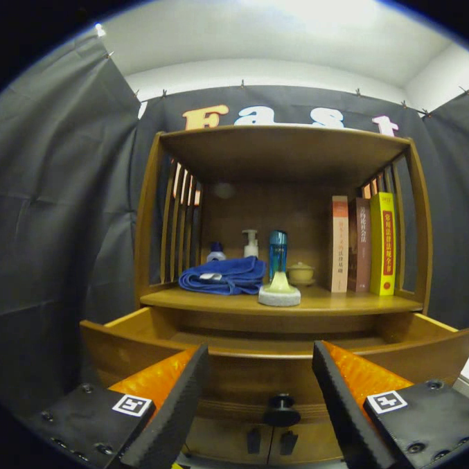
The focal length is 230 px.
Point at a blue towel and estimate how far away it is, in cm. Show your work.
Pixel: (235, 274)
Edges: (179, 277), (263, 275)
Size in pixels = √((263 - 179)² + (277 - 275)²) = 84 px
Actual size ≈ 20.0 cm
Distance from the camera = focal length × actual size / size in pixels = 230 × 20.0 / 84 = 54.8 cm
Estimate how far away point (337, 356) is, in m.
0.12
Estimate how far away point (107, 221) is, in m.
0.95
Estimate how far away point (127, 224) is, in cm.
105.3
